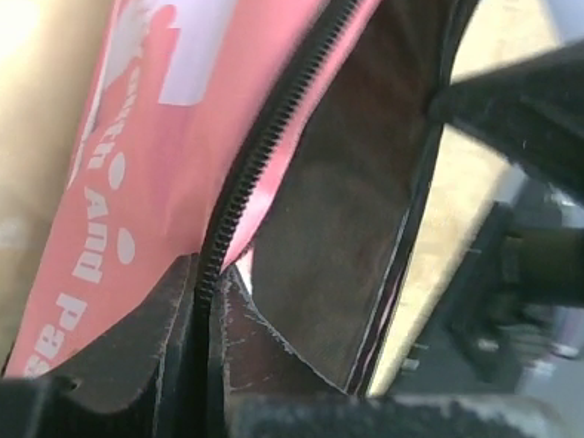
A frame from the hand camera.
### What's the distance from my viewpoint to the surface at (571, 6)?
0.621 m

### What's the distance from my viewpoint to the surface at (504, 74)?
0.234 m

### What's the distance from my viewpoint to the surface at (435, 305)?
0.444 m

